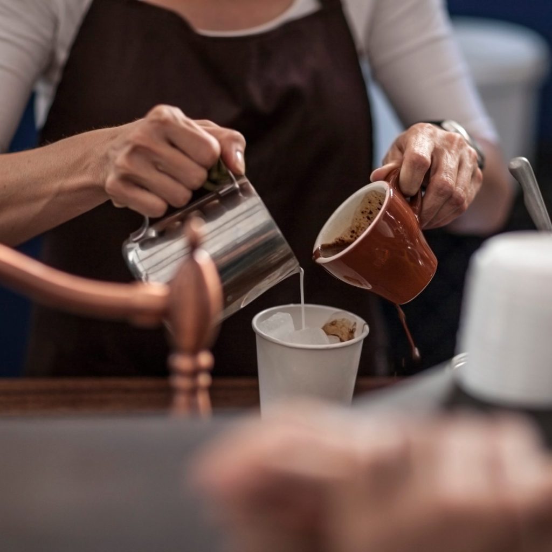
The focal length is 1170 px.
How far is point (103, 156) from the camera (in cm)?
91.0
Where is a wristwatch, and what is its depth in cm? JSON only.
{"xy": [464, 135], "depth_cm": 104.3}
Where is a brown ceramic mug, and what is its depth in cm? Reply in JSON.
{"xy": [378, 244], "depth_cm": 85.2}
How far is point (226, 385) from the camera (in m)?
0.928
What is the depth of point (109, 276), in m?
1.122
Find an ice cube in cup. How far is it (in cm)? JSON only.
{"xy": [308, 337], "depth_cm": 83.6}
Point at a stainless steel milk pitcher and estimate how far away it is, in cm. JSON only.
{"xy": [223, 241], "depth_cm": 81.6}
